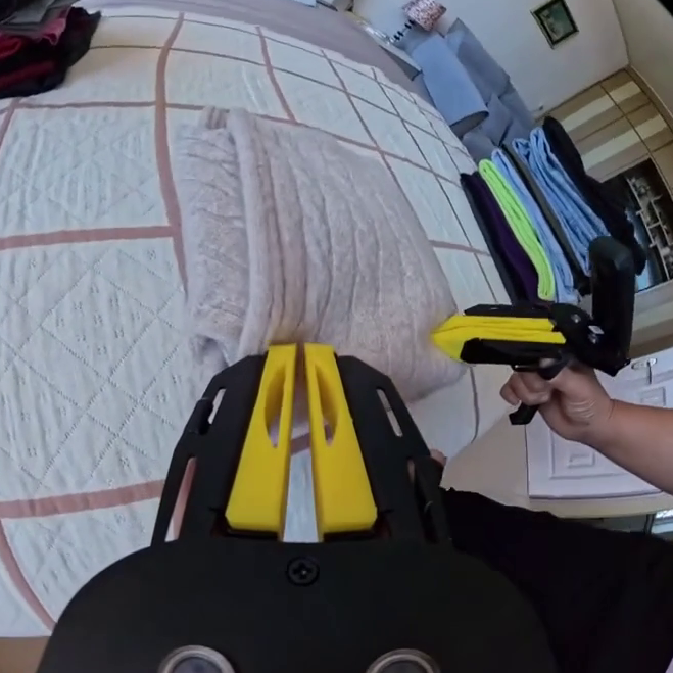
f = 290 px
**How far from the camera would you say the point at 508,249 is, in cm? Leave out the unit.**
58.7

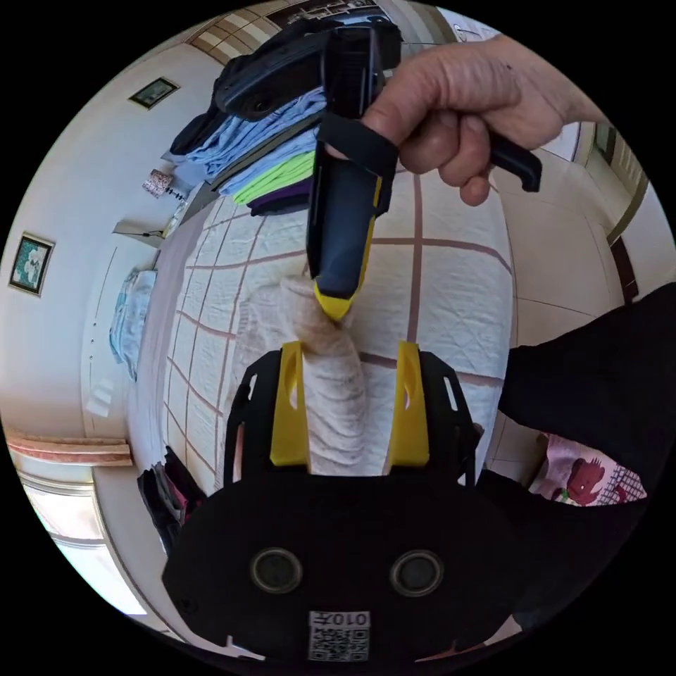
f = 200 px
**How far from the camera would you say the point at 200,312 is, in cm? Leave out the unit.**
52.3

